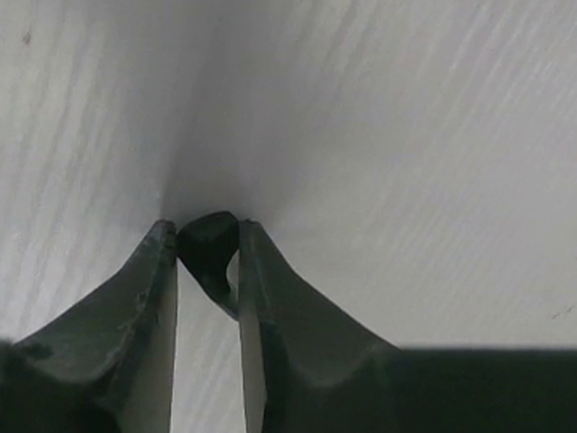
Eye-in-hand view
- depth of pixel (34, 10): 114 mm.
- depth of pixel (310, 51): 127 mm.
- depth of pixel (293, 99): 133 mm.
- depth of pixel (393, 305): 172 mm.
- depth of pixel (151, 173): 139 mm.
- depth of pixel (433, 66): 132 mm.
